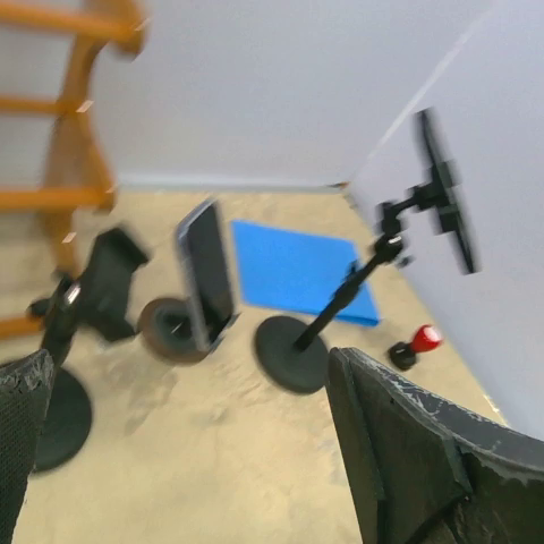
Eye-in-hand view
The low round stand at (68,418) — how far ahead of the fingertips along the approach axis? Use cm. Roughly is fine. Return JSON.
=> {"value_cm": 12}
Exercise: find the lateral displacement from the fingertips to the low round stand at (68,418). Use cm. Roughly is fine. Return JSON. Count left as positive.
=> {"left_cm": 14}
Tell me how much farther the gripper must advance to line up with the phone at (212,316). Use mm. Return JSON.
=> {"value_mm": 234}
